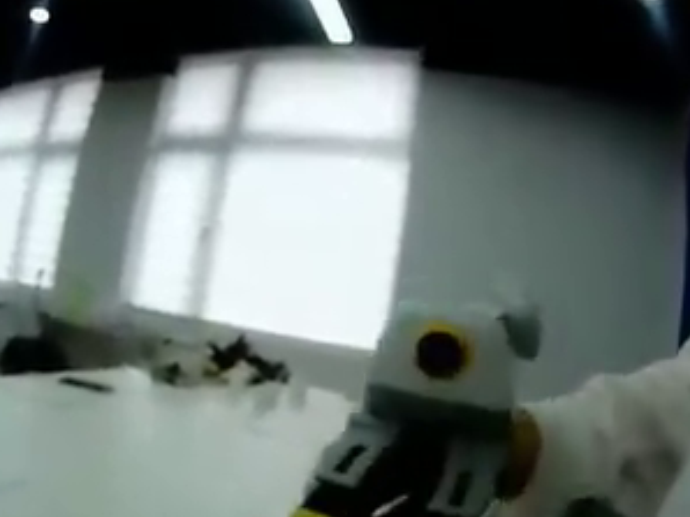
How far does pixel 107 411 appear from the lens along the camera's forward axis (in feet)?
3.52

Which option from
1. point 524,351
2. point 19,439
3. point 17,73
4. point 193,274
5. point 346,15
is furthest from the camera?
point 17,73

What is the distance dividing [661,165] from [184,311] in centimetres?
288.8

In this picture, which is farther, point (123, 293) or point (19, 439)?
point (123, 293)

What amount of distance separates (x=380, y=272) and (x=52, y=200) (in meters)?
2.34

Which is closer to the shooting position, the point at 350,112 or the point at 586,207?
the point at 586,207

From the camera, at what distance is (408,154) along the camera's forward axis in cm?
263.3

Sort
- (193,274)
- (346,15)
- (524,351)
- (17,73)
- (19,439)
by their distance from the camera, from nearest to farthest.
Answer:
1. (524,351)
2. (19,439)
3. (346,15)
4. (193,274)
5. (17,73)

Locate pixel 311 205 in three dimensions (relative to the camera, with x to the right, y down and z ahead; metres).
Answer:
(-0.182, -0.295, 2.687)

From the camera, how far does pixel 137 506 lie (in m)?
0.60

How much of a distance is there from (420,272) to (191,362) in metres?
1.29

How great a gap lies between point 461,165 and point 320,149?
0.78 m

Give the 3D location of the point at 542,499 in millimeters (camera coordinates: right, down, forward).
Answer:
(140, 161, 289)

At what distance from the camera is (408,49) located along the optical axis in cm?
273.9

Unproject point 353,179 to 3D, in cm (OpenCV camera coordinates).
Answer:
(4.6, -43.3, 267.0)

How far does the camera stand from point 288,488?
81.8 cm

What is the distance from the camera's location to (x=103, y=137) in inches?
118.58

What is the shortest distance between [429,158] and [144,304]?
1849mm

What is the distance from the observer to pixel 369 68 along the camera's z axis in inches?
108.67

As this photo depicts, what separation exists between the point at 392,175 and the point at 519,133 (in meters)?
0.75

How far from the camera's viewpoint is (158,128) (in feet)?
9.65

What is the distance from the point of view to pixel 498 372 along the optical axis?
0.23 metres

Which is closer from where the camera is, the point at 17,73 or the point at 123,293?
the point at 123,293
